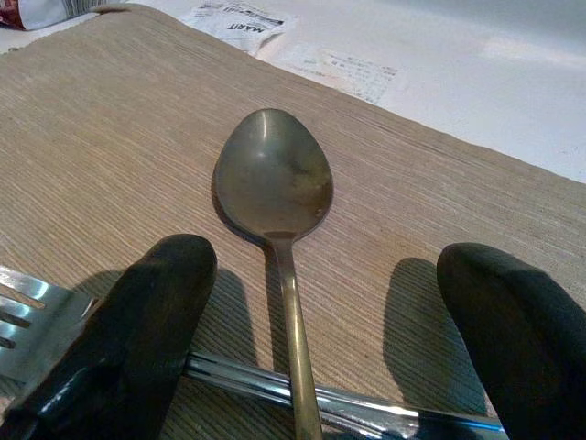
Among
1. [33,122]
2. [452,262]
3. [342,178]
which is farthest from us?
[33,122]

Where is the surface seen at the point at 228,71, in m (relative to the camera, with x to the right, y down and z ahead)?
(-0.035, -0.079, 0.193)

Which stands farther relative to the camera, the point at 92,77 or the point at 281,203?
the point at 92,77

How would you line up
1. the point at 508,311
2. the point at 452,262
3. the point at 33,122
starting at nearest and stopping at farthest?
1. the point at 508,311
2. the point at 452,262
3. the point at 33,122

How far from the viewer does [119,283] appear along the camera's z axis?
0.071m

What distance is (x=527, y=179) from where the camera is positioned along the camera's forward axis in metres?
0.146

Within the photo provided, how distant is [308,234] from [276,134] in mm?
40

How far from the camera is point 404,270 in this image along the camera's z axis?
0.120m

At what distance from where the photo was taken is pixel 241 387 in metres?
0.094

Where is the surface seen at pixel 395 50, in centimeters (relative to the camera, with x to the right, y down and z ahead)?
(5.6, -9.8, 21.0)

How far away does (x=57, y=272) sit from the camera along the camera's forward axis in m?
0.120

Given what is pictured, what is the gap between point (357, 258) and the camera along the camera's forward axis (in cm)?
12.3

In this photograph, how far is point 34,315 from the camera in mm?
110

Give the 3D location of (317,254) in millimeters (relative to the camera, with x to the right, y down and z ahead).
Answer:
(7, 10, 124)

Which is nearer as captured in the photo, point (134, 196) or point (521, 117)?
point (134, 196)

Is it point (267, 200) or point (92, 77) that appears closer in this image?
point (267, 200)

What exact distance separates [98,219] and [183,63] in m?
0.106

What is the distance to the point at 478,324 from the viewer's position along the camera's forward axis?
84mm

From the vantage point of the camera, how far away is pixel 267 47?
21.2cm

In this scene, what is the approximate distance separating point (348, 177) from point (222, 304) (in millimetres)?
69

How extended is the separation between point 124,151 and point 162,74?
0.195ft

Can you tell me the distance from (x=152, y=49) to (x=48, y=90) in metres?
0.058
